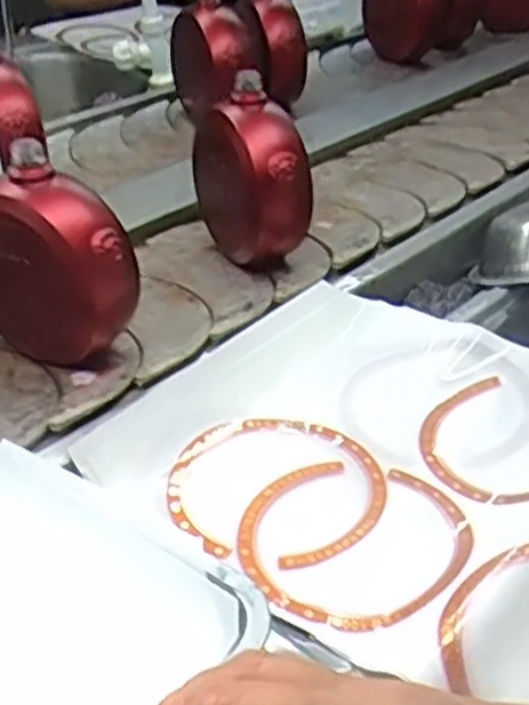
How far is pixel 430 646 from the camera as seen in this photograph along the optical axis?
0.43m

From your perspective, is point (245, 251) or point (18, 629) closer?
point (18, 629)

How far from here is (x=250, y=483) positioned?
1.824 ft

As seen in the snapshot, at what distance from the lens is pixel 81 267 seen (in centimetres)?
59.4

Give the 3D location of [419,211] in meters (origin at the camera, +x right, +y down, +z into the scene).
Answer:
(0.163, -0.147, 0.903)

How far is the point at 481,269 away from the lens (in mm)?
834

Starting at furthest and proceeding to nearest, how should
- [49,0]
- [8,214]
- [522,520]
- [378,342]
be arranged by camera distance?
1. [49,0]
2. [378,342]
3. [8,214]
4. [522,520]

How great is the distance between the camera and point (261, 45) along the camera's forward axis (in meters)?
1.10

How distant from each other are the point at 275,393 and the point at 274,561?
156 millimetres

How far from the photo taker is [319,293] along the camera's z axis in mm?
717

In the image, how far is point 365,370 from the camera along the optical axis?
0.65 meters

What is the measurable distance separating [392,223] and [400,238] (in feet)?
0.09

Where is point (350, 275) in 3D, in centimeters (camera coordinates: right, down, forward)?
(7.5, -6.7, 75.4)

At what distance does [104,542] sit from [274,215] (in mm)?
387

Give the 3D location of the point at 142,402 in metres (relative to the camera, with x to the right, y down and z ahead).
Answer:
(-0.087, 0.036, 0.609)

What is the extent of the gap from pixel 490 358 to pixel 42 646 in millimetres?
392

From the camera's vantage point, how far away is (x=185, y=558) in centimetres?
42.6

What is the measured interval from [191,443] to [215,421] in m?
0.03

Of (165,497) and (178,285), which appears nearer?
(165,497)

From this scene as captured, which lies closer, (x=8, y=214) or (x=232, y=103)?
(x=8, y=214)

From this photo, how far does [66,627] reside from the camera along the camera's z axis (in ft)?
1.34

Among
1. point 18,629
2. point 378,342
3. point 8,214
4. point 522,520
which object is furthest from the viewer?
point 378,342

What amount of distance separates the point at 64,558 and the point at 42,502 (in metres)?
0.04
